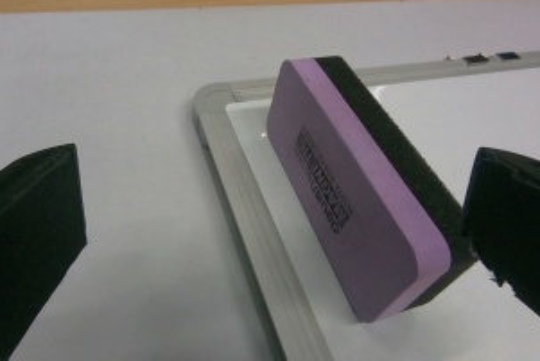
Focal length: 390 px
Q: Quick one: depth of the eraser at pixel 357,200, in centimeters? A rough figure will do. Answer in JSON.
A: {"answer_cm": 14}
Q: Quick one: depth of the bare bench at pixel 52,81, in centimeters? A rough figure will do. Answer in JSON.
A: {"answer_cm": 24}
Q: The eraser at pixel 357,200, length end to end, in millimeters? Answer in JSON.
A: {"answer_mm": 107}
